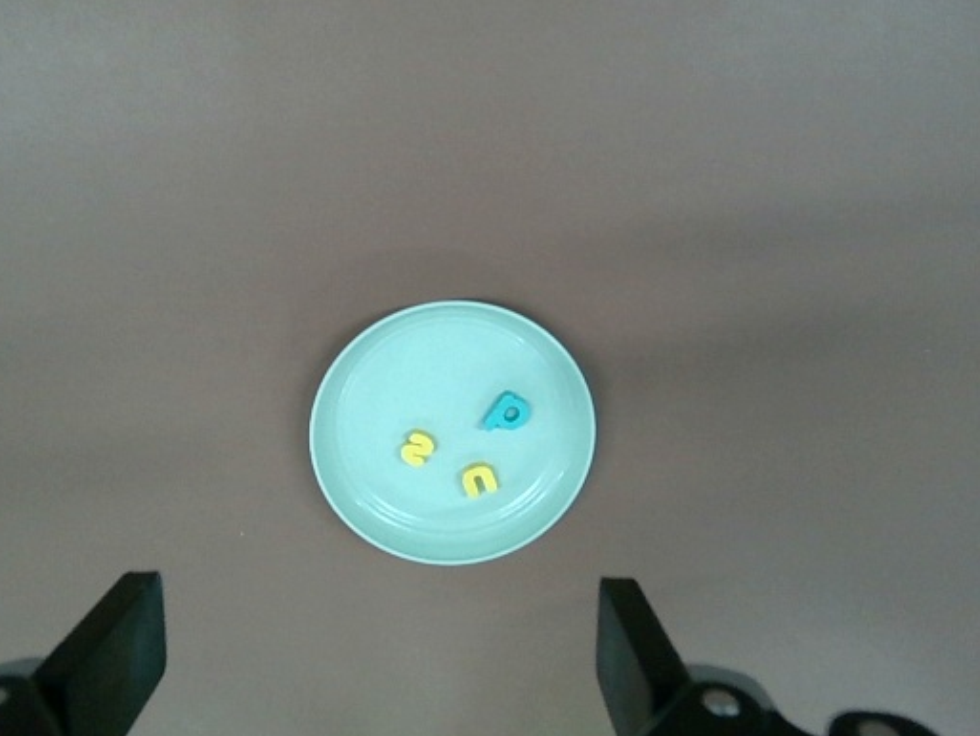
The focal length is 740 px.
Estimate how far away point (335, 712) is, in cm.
60.3
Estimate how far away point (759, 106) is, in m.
0.48
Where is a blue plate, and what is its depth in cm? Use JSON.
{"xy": [451, 427], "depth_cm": 53.3}
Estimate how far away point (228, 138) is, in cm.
47.6
